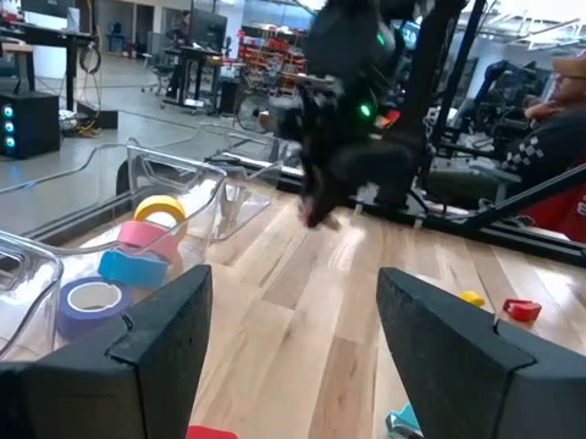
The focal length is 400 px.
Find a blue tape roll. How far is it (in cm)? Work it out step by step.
Pixel: (138, 270)
Edge pixels: (99, 265), (166, 272)
Size in the image = sqrt((166 - 99)^2 + (272 - 265)^2) = 67 px
Real size ≈ 6.2 cm
Depth = focal length * real size / size in the image = 400 * 6.2 / 67 = 37.0 cm
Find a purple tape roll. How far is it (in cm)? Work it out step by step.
Pixel: (94, 299)
Edge pixels: (58, 317), (122, 285)
Size in the image = sqrt((122 - 58)^2 + (317 - 285)^2) = 72 px
Real size ≈ 5.7 cm
Depth = focal length * real size / size in the image = 400 * 5.7 / 72 = 31.7 cm
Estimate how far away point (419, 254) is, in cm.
60.7
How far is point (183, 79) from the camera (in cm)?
489.4
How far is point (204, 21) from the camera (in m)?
4.59
